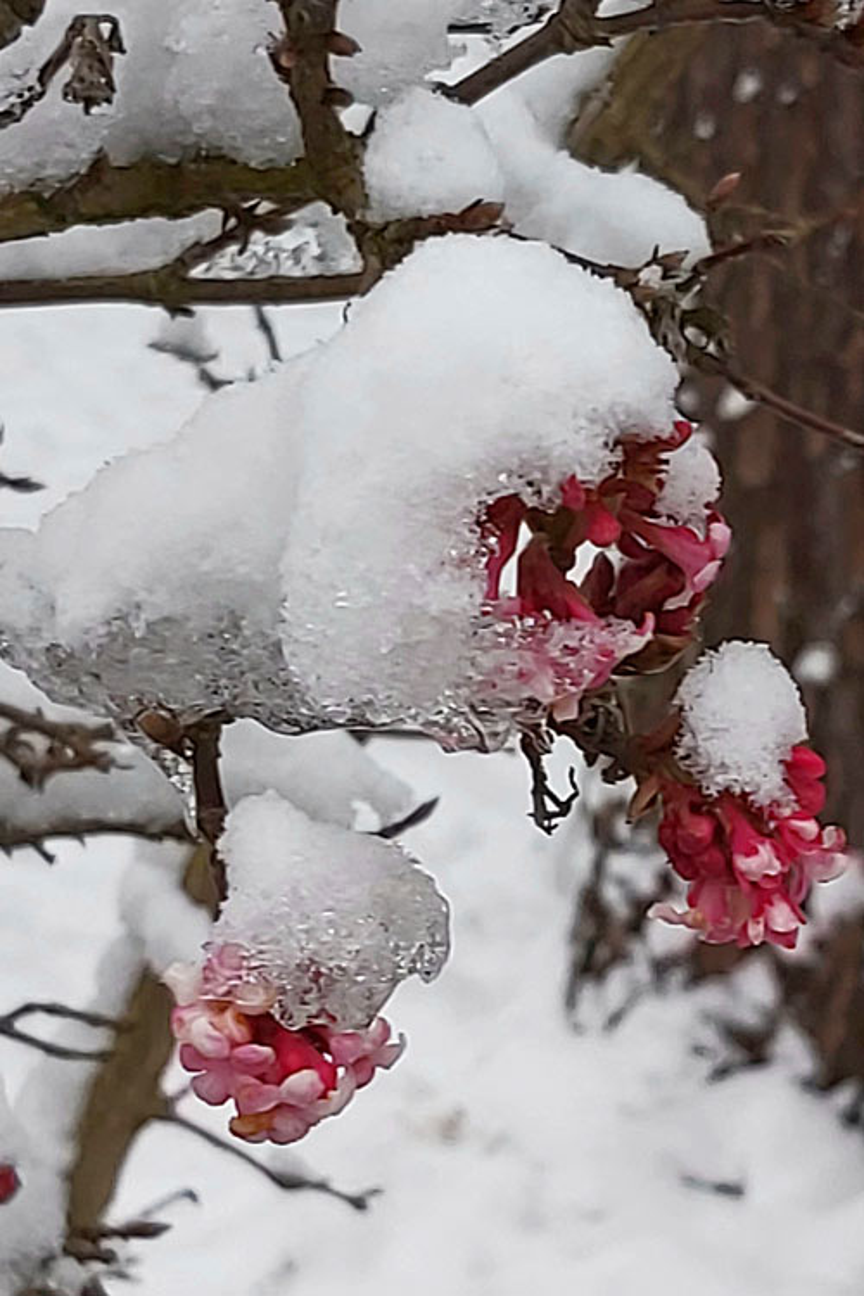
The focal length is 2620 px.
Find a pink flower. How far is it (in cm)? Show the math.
Pixel: (609, 590)
Edges: (501, 693), (688, 424)
Span in the image = √((688 - 501)² + (693 - 424)²) = 328 px
True span ≈ 5.7 cm
Distance = focal length · true span / span in the image = 2620 · 5.7 / 328 = 45.5 cm
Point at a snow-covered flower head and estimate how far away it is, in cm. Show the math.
Pixel: (301, 970)
Edges: (249, 1139), (346, 832)
Span in the image = √((346 - 249)² + (1139 - 832)²) = 322 px
True span ≈ 6.1 cm
Distance = focal length · true span / span in the image = 2620 · 6.1 / 322 = 49.6 cm
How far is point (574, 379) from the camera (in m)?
0.442
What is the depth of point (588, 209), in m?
0.646
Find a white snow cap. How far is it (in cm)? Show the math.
Pixel: (444, 453)
Edges: (317, 705), (559, 256)
Span in the image = √((559 - 317)² + (705 - 256)²) = 510 px
True span ≈ 8.7 cm
Distance = focal length · true span / span in the image = 2620 · 8.7 / 510 = 44.7 cm
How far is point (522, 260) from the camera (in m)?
0.464
